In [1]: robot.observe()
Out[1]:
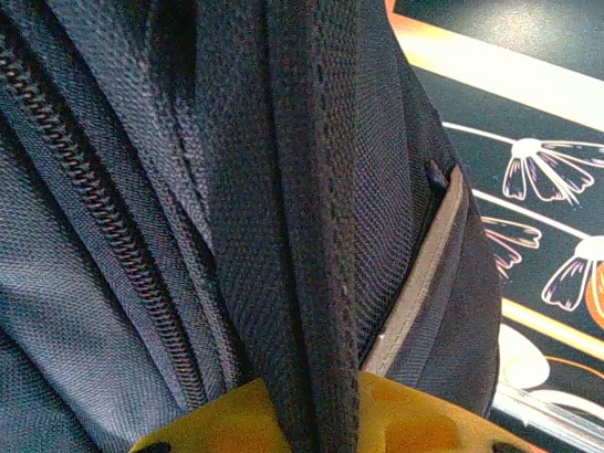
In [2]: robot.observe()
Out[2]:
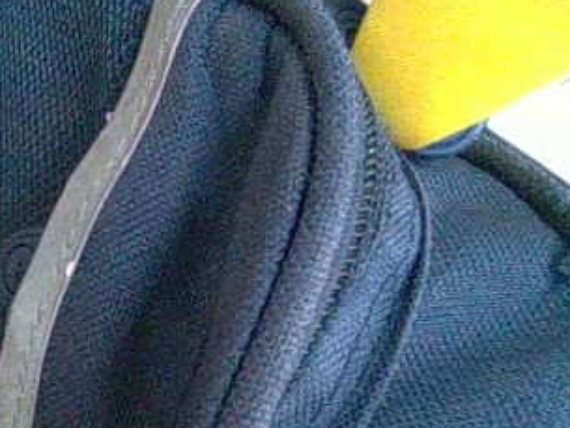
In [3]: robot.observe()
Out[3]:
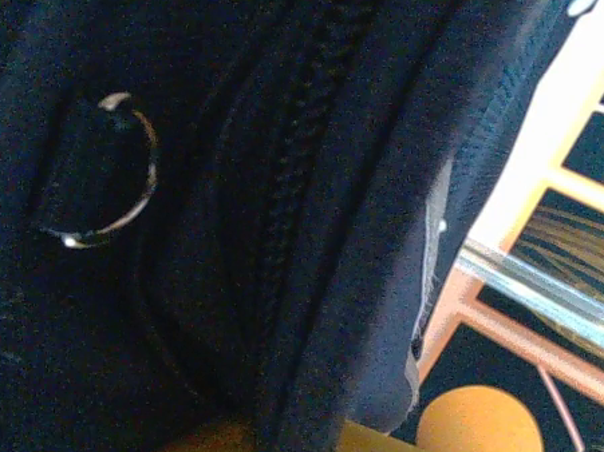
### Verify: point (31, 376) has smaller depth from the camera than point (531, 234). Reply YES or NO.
YES

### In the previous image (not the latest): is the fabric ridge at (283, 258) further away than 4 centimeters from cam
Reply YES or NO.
YES

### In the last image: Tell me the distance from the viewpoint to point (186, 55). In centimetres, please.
6.7 centimeters.

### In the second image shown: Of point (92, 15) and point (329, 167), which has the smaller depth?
Point (329, 167) is nearer the lens.

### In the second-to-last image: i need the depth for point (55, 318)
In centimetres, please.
I'd say 10.5 centimeters.

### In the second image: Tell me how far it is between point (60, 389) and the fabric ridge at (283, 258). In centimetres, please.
Best guess: 4.5 centimeters.

